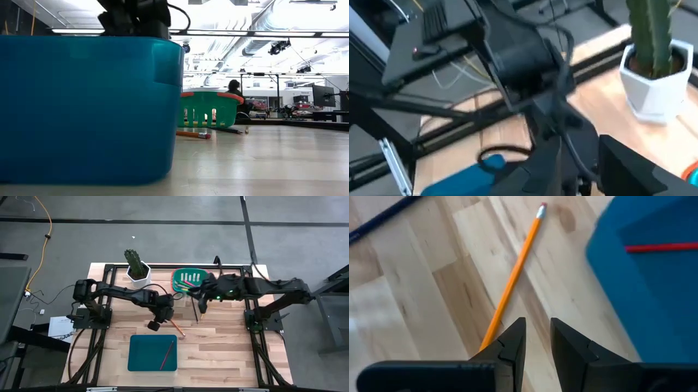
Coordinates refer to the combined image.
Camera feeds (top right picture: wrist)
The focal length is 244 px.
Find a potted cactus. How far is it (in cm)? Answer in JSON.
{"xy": [653, 28], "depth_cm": 40.7}
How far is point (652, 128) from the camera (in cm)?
53.6
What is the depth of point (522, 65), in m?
0.275
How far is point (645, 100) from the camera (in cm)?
48.9
